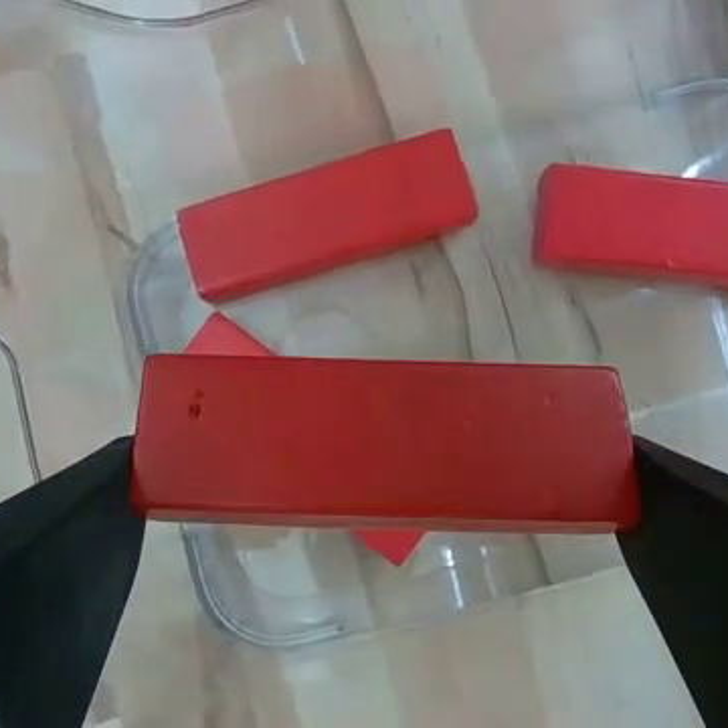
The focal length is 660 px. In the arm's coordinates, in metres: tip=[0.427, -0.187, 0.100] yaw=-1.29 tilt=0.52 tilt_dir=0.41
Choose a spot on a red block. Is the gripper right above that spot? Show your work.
Red block: at (383, 443)
Going straight down, the gripper lands at: (394, 470)
Error right in the picture: about -0.002 m
Error up in the picture: about 0.005 m
Picture right, in the arm's axes = (cos(yaw), sin(yaw)) = (cos(-1.29), sin(-1.29)) = (0.277, -0.961)
Picture up, in the arm's axes = (-sin(yaw), cos(yaw)) = (0.961, 0.277)
Move = error right * picture right + error up * picture up = -0.002 * (0.277, -0.961) + 0.005 * (0.961, 0.277) = (0.004, 0.003) m
Target = tip + move = (0.427, -0.187) + (0.004, 0.003) = (0.431, -0.184) m
Length of the move = sqrt(0.004^2 + 0.003^2) = 0.005 m
Lined up (within 0.02 m)? 0.005 < 0.02, so yes
